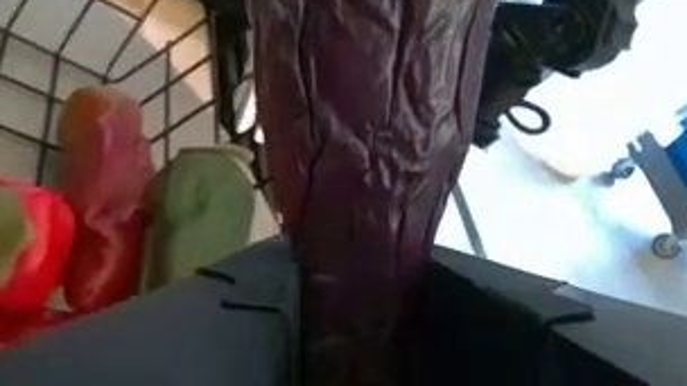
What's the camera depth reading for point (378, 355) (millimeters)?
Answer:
97 millimeters.
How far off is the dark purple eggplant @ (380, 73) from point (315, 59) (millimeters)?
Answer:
8 millimeters.
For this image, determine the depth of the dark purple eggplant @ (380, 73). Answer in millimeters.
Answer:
84 millimeters.
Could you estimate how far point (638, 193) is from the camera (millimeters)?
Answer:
3216 millimeters.
